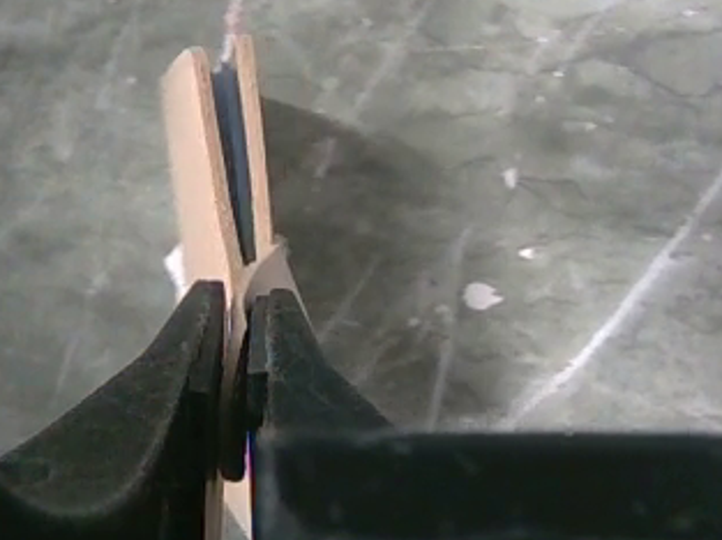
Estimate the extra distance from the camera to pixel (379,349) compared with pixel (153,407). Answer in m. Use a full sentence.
The depth of pixel (379,349) exceeds that of pixel (153,407) by 0.139m.
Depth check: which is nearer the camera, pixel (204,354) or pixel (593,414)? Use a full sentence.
Between pixel (204,354) and pixel (593,414), the one that comes first in depth is pixel (204,354).
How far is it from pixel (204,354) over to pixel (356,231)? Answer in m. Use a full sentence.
Pixel (356,231) lies at a distance from pixel (204,354) of about 0.122m.
